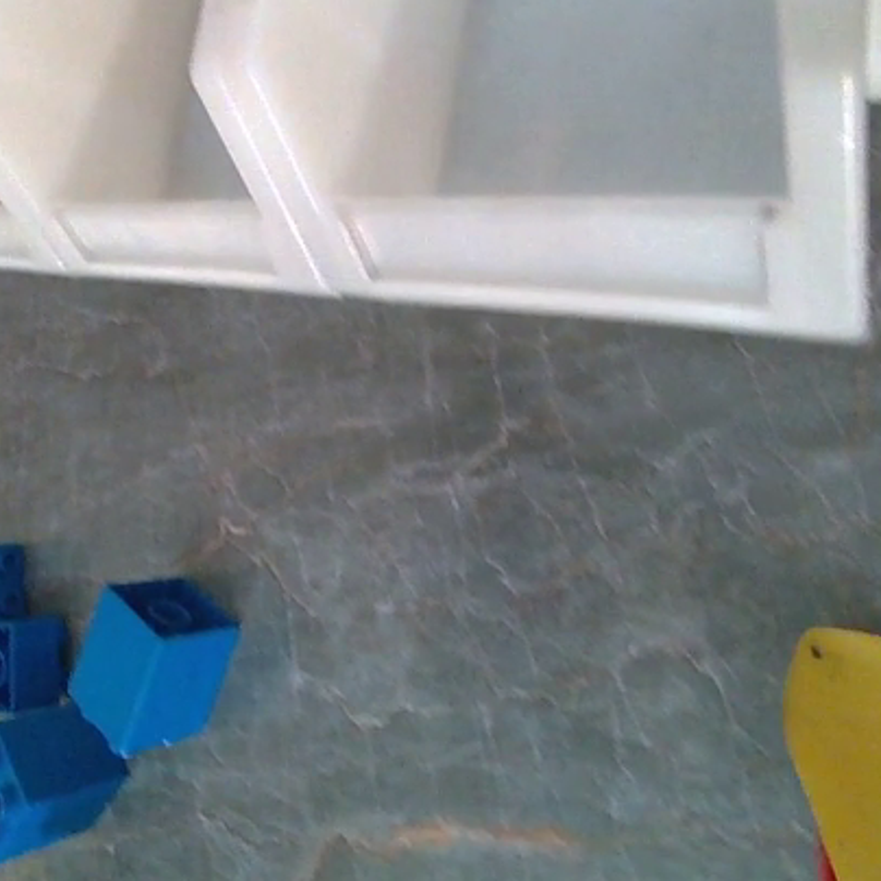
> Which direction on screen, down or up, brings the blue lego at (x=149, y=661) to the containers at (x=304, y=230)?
Up.
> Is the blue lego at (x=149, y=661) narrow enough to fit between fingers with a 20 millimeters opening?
No.
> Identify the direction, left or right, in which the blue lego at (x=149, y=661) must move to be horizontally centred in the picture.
Right.
